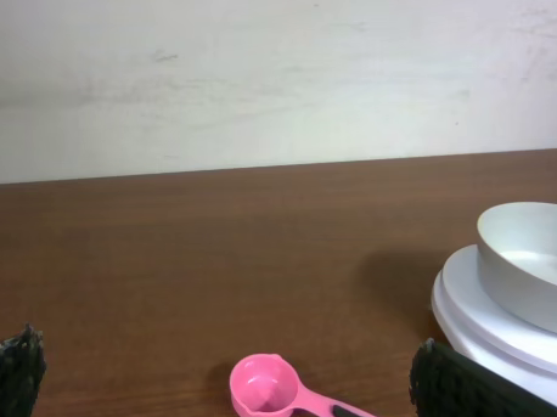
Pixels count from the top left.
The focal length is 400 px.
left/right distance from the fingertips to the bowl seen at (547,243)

0.262 m to the right or so.

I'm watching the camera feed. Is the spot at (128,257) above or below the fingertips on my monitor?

The spot at (128,257) appears above the fingertips in the photo.

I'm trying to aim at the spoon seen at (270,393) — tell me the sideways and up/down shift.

0.025 m to the right and 0.156 m down, roughly.

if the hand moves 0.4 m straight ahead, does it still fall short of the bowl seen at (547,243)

no

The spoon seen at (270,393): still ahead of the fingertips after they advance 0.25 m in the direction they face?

no

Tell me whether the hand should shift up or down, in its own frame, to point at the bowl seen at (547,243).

In the gripper's frame, pointing straight at the bowl seen at (547,243) requires the gripper to move down.

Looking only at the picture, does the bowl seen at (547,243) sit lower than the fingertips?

No.

